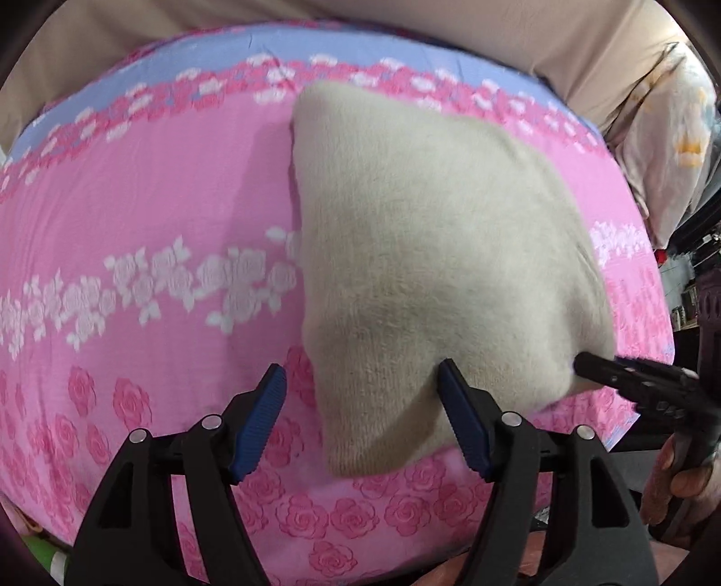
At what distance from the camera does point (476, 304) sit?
0.406ft

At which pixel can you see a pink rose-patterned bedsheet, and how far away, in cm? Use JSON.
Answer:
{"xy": [157, 189], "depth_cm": 18.2}

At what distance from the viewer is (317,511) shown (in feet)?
0.45

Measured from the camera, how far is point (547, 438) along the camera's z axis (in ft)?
0.21

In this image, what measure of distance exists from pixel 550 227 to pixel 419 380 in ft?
0.51

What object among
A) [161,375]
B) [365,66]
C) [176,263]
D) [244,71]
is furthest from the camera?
[365,66]

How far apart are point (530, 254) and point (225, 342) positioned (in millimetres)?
202

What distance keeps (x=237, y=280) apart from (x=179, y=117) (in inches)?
8.77

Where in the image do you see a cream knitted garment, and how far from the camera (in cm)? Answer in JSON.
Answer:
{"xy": [428, 252], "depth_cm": 12.3}

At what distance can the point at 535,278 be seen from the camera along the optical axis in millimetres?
147

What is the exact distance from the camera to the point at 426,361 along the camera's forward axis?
0.11 metres

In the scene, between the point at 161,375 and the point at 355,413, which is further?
the point at 161,375

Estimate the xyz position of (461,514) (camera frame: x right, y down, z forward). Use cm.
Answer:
(7.7, 16.6, 14.9)

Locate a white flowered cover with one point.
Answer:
[666, 135]

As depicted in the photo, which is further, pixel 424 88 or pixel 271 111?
pixel 424 88

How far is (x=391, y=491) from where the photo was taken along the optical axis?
0.498ft

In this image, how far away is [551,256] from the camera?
0.521 feet

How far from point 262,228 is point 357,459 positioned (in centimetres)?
16.1

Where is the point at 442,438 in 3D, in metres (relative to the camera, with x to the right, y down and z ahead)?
(0.040, 0.070, 0.116)

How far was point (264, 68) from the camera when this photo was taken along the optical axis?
26.0cm
